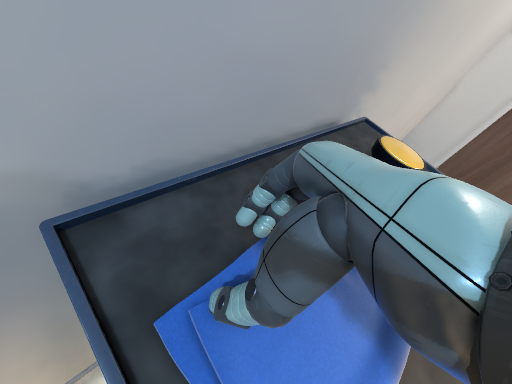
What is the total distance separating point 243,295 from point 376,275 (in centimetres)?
7.6

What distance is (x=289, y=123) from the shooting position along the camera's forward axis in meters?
0.44

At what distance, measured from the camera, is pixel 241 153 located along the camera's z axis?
0.40 meters

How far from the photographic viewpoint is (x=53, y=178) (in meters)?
0.21

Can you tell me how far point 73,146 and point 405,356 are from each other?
1.144ft

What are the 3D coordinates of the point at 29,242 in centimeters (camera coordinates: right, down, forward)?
(-24.1, 5.4, 24.1)

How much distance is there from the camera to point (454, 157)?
230.1cm

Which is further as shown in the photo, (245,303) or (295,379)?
(295,379)

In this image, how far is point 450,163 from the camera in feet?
7.67

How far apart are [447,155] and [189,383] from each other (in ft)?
9.82

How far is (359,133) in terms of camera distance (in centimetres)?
54.9

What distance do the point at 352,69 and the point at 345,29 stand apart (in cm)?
12.7

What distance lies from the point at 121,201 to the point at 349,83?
0.49 metres

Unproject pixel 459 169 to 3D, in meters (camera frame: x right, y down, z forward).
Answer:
(2.067, -0.229, 2.306)

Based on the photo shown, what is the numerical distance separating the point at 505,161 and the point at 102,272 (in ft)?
10.04

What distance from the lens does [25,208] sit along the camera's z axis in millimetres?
211

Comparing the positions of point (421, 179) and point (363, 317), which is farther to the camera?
point (363, 317)

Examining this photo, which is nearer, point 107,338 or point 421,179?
point 421,179

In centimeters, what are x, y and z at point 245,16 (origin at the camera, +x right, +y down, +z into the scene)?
(-1.0, -16.8, 21.8)

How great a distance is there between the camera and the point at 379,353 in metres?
0.20

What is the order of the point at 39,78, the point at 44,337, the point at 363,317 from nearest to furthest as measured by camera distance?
the point at 39,78
the point at 363,317
the point at 44,337

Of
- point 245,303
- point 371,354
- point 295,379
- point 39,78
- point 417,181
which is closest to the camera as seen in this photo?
point 417,181

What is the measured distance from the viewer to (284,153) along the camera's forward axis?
15.10 inches
